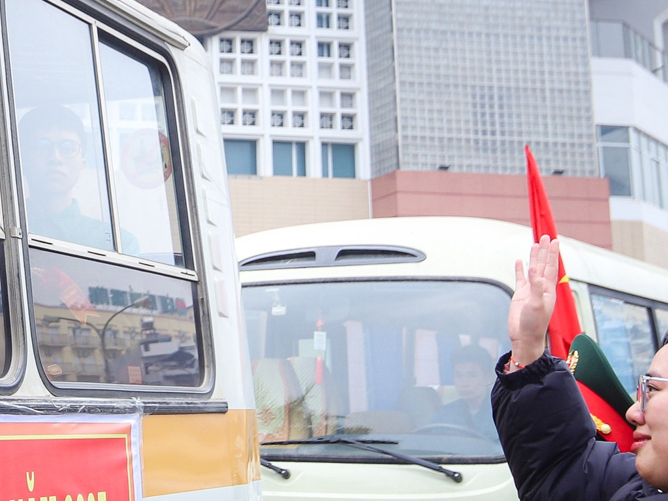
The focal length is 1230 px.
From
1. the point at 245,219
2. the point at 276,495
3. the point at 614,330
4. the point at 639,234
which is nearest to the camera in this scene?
the point at 276,495

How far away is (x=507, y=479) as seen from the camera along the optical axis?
5362 mm

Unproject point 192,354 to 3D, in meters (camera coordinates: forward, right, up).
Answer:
(3.50, -0.40, -0.30)

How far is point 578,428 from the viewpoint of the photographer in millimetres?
2408

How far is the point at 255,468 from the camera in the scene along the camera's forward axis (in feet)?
12.3

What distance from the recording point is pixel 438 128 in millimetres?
23707

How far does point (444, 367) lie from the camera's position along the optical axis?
571 cm

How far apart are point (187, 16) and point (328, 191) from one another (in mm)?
4195

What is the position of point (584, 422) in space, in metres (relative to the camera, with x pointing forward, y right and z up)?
(2.42, 0.47, -0.33)

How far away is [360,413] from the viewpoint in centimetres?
575

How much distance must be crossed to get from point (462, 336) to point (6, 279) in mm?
3368

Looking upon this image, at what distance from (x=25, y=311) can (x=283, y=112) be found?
21025 millimetres

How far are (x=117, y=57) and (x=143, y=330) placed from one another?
78 cm

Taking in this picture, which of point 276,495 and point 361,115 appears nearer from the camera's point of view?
point 276,495

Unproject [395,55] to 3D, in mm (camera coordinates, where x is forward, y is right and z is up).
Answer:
(23434, 1071, 3558)

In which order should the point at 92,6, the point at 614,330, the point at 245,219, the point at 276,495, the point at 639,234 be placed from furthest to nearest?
the point at 639,234
the point at 245,219
the point at 614,330
the point at 276,495
the point at 92,6

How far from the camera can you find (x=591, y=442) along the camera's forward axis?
245cm

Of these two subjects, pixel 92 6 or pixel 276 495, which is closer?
pixel 92 6

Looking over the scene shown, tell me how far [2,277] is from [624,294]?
5.38m

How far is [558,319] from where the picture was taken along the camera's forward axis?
3043 mm

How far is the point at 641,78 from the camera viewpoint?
93.2ft

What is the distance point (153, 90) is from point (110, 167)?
49cm

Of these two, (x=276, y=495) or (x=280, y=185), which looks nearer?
(x=276, y=495)
